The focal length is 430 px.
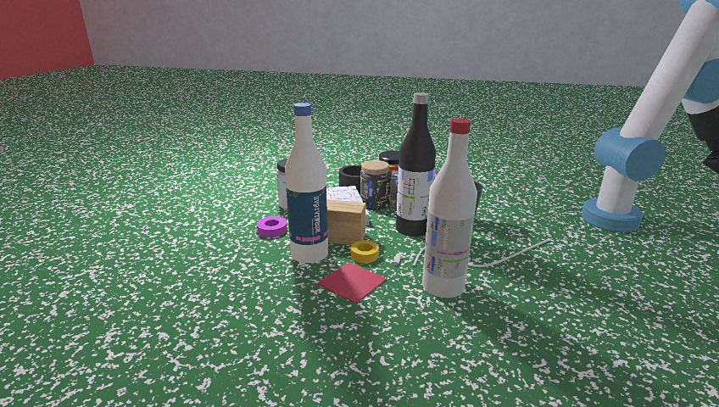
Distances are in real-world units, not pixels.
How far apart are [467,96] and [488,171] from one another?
1230mm

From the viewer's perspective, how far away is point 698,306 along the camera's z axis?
0.727 metres

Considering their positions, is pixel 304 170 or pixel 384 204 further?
pixel 384 204

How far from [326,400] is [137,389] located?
9.82 inches

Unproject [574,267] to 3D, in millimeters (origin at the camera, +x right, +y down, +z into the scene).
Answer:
(417, 124, 833)

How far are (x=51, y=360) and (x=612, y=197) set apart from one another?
3.576ft

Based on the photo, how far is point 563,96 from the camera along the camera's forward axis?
2.432 metres

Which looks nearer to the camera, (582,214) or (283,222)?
(283,222)

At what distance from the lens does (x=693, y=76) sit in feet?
2.810

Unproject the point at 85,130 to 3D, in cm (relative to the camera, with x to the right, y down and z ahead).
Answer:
(-109.7, -29.3, 171.8)

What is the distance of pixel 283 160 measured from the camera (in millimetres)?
1051

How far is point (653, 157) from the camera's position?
90.1 centimetres

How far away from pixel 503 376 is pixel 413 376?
0.123 meters

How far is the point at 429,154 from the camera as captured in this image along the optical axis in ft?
2.848

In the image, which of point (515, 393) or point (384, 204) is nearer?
point (515, 393)

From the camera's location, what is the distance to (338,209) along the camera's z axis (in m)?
0.883

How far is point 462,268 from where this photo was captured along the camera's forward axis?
72.7 centimetres

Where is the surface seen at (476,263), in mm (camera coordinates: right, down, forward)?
(231, 118, 845)

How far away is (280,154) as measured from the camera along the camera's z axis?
1450 mm

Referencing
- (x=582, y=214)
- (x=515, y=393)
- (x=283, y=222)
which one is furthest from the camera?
(x=582, y=214)

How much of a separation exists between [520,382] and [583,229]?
0.529 meters

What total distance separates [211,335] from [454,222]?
1.363ft

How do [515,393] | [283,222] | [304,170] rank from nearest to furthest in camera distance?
1. [515,393]
2. [304,170]
3. [283,222]
